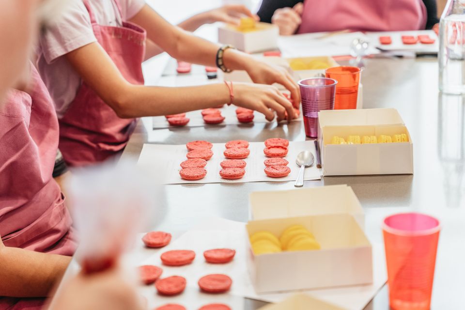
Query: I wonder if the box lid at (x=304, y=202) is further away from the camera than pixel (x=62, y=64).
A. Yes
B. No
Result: B
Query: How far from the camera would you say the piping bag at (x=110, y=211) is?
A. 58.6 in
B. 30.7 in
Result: B
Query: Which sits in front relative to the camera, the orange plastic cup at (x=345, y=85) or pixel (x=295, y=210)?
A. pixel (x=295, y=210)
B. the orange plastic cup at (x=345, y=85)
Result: A
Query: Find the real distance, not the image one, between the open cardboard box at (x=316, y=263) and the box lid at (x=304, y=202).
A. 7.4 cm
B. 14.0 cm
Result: B
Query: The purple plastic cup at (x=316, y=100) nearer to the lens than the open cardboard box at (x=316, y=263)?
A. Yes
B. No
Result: B
